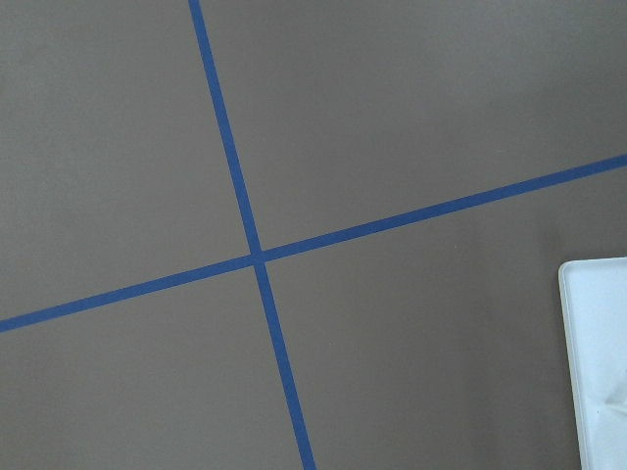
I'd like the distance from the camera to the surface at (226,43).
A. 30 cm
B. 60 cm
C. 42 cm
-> C
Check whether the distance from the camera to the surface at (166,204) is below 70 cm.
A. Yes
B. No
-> A
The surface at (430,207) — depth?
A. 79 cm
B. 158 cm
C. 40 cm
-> C
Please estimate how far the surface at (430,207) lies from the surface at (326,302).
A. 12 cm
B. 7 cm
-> A
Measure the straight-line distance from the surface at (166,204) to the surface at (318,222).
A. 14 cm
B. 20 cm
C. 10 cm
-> A
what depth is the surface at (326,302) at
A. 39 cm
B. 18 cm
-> A
